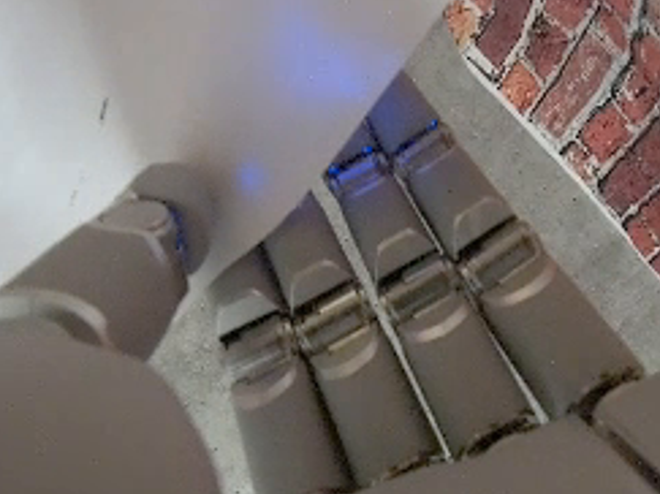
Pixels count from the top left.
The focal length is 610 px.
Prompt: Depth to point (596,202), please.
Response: 34.5in.

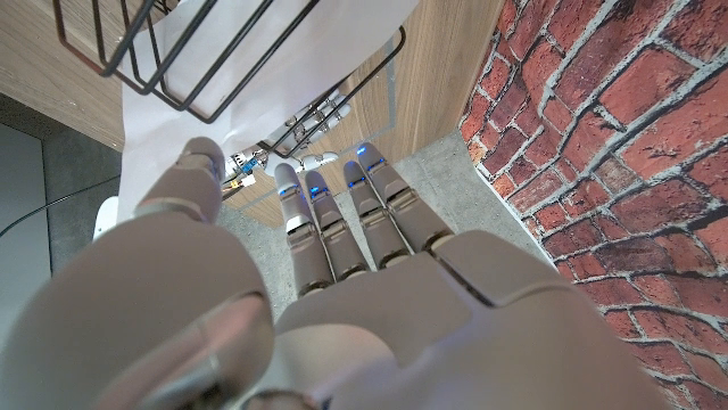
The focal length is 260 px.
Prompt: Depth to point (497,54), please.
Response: 23.4in.

